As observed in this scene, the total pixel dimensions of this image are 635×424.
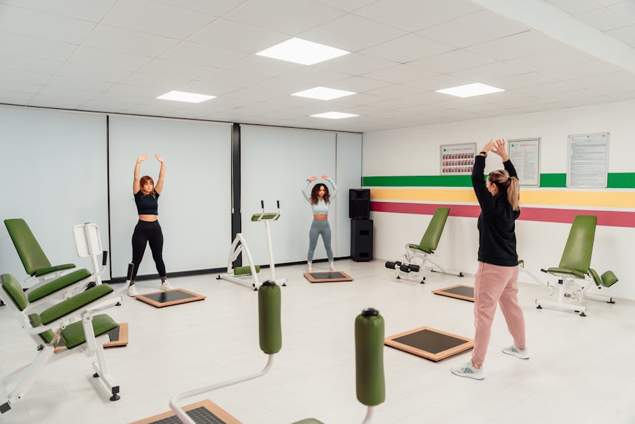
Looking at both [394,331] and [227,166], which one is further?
[227,166]

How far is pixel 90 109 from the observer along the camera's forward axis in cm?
648

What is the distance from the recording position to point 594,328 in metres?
4.83

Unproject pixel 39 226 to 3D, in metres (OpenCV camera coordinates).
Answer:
(-3.82, 0.20, 6.29)

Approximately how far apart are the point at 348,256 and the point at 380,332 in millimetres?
8249

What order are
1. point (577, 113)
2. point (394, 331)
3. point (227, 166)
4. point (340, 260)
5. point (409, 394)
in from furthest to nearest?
point (340, 260)
point (227, 166)
point (577, 113)
point (394, 331)
point (409, 394)

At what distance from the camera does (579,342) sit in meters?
4.38

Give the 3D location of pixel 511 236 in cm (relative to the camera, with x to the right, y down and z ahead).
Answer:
(146, 18, 343)

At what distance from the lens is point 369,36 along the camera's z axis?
3430 mm

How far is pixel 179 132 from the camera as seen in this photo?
735 centimetres

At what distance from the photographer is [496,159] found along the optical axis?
7.21 m

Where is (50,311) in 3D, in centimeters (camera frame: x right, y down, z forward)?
(-173, 64, 296)

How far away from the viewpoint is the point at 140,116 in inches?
274

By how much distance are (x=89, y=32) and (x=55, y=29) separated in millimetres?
219

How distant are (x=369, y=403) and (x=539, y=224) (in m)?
6.21

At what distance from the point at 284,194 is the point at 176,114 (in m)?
2.42

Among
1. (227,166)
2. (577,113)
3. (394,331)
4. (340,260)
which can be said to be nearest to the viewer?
(394,331)

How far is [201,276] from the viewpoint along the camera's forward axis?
24.5 ft

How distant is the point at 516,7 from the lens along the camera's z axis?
3.08 m

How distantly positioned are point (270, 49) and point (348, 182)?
580 cm

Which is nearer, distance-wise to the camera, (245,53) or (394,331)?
(245,53)

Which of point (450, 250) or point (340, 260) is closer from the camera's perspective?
point (450, 250)

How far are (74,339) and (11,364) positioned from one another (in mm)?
1246
